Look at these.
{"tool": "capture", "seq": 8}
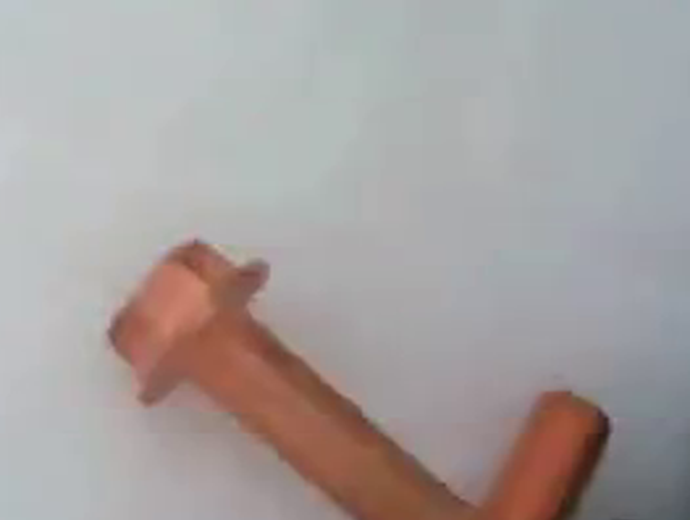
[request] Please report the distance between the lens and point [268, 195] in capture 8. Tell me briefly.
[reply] Looks like 26.3 cm.
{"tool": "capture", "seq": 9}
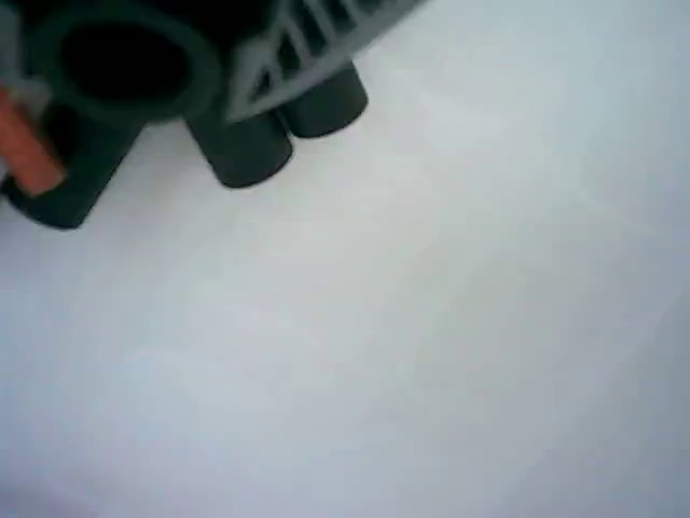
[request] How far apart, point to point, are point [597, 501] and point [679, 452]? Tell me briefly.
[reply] Somewhere around 3.7 cm.
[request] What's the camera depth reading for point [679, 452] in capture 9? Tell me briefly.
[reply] Depth: 18.4 cm.
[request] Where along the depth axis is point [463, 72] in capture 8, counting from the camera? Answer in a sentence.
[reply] It's about 27.2 cm away.
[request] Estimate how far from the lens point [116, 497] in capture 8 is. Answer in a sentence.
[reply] I'd estimate 25.1 cm.
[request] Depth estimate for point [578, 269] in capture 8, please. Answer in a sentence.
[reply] It's about 27.4 cm away.
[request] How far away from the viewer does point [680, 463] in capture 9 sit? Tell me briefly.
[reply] Roughly 18.2 cm from the viewpoint.
